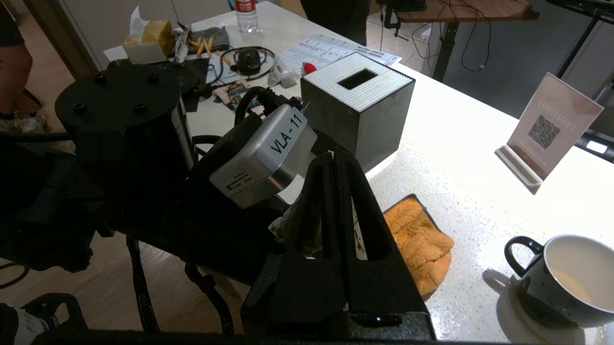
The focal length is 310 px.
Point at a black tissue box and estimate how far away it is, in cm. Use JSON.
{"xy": [357, 108], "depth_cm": 45.1}
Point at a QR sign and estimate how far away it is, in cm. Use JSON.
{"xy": [551, 126], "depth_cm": 49.0}
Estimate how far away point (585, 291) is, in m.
0.360
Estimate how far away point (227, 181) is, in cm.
15.7
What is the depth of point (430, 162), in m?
0.591
